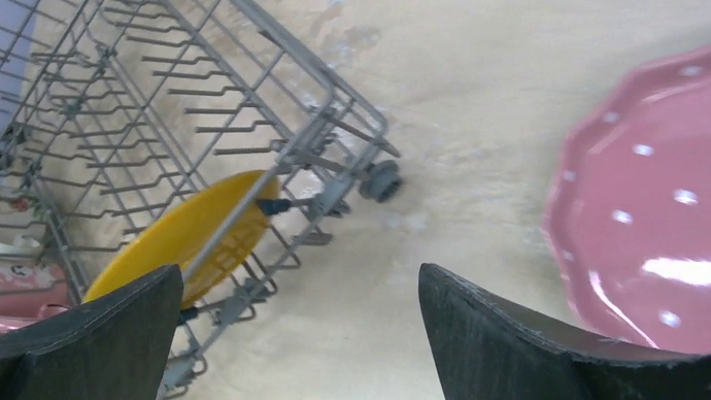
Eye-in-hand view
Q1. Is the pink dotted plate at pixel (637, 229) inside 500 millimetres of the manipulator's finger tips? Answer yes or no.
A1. Yes.

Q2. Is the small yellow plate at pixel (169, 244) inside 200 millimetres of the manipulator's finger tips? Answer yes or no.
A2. Yes.

